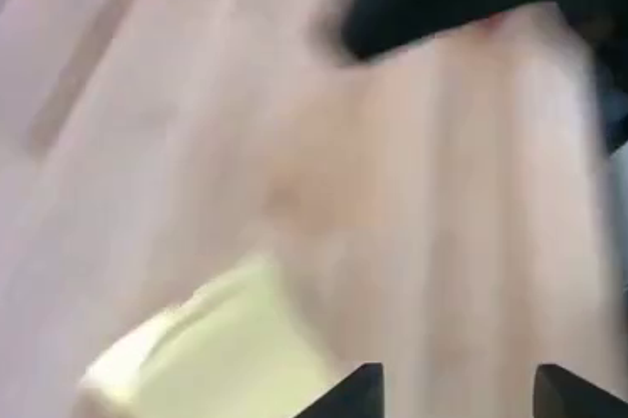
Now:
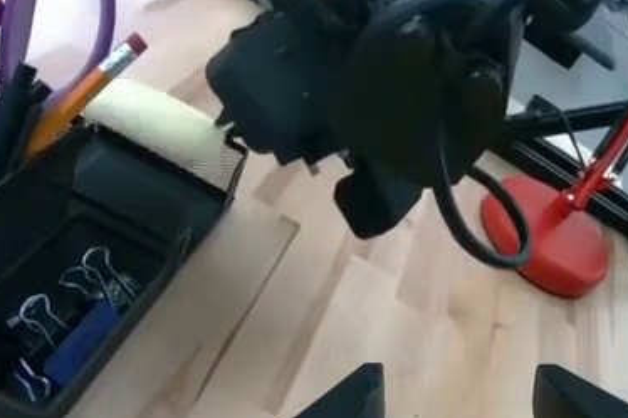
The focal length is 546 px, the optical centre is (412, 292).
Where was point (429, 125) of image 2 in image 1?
moved
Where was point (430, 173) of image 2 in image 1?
moved
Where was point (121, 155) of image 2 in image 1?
out of view
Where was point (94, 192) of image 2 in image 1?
out of view
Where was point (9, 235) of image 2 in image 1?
out of view
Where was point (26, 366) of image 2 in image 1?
out of view
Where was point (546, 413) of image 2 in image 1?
on the gripper
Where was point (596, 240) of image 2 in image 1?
out of view
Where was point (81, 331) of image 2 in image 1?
out of view
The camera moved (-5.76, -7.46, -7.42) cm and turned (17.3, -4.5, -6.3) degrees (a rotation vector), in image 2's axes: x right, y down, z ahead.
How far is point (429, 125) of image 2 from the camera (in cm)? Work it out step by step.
Match in image 1: it moved, so can't triangulate
Depth by eye ≈ 21.4 cm
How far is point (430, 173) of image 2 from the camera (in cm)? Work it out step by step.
Match in image 1: it moved, so can't triangulate
Depth by eye ≈ 22.2 cm
